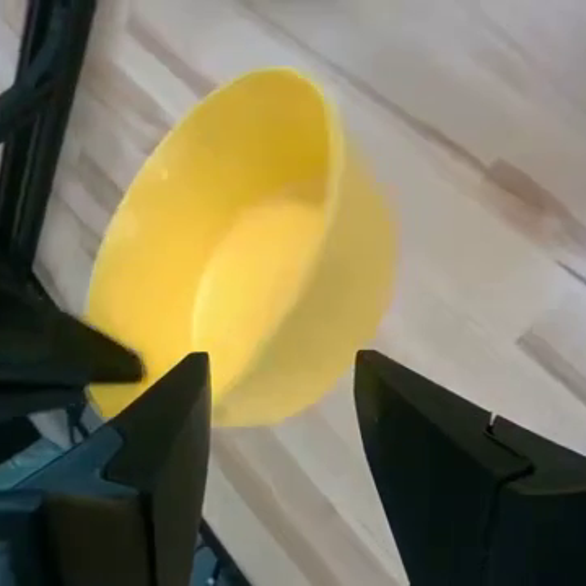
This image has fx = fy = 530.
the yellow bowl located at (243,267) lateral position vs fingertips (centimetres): left 1
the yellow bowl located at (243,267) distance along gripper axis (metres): 0.09
